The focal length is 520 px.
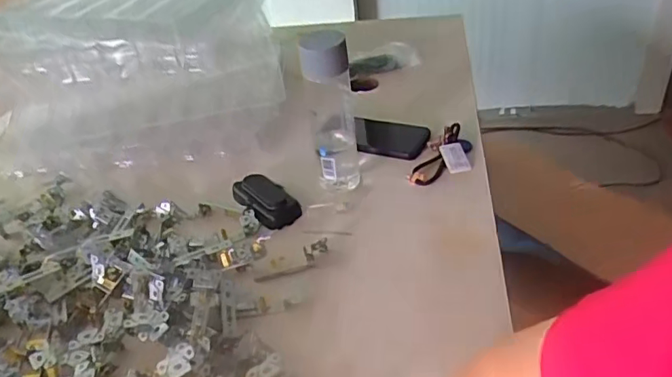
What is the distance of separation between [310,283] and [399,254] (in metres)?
0.119

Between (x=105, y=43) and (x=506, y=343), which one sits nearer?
(x=506, y=343)

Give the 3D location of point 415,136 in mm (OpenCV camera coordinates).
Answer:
(124, -81, 806)

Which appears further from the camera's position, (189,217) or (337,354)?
(189,217)

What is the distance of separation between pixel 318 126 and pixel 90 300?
325 mm

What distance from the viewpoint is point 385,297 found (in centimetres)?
56.2

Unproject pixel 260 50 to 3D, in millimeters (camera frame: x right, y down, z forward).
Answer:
(-116, -213, 794)

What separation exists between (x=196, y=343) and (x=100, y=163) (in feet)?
1.466

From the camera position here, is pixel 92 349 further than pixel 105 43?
No

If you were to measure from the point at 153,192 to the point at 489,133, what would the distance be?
194.0 centimetres

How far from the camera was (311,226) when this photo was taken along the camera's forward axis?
0.631 m

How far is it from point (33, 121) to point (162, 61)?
239 mm

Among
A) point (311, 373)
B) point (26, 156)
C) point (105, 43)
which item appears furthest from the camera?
point (26, 156)

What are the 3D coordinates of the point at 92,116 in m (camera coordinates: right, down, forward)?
(-0.357, -0.106, 0.758)

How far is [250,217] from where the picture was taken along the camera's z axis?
0.630 metres

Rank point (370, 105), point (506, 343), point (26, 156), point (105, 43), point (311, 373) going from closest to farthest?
point (506, 343) → point (311, 373) → point (105, 43) → point (26, 156) → point (370, 105)

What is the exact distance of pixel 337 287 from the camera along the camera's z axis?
562mm

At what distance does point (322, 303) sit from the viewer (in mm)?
533

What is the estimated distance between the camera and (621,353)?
259 millimetres

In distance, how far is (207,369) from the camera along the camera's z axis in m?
0.449

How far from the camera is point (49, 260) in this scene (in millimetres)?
585

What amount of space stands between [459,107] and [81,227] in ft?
2.443

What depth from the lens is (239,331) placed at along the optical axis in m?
0.485
